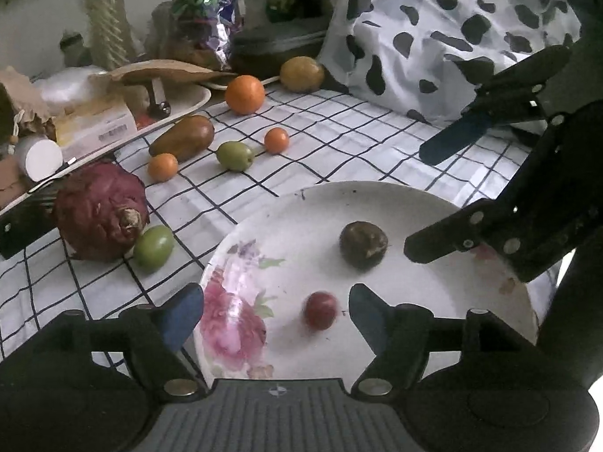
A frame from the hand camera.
Question: where is the flowered plate seen at [389, 202] relative to the large purple-red bulb seen at [100, 211] in camera left/right, up/down, forward/back terms?
Answer: Right: 21.0 centimeters, up: 0.6 centimeters, forward: 2.8 centimeters.

Question: Does the cluttered tray seen at [191, 105] need to move down or up in the image so that it reaches the small red fruit seen at [320, 310]?
Answer: Down.

Question: For grasp planning: is the width of the small red fruit seen at [320, 310] more than 0.88 centimeters? Write 1 for yes and 0 for no.
Answer: 1

Question: To bring the small red fruit seen at [320, 310] to the small orange fruit seen at [162, 166], should the robot move it toward the left or the right side of the image?
Answer: Left.

Question: I'm trying to figure out the layout here. Is the small red fruit seen at [320, 310] on the left or the right of the cluttered tray seen at [191, 105] in the photo?
Answer: Right.

Question: Does the flowered plate seen at [389, 202] need to move down or up in the image so that it reaches the yellowish fruit seen at [302, 74]?
Answer: Up.

Question: If the small orange fruit seen at [162, 166] stays put, which way does the yellowish fruit seen at [302, 74] go to reach it, right or left?
Answer: Left.

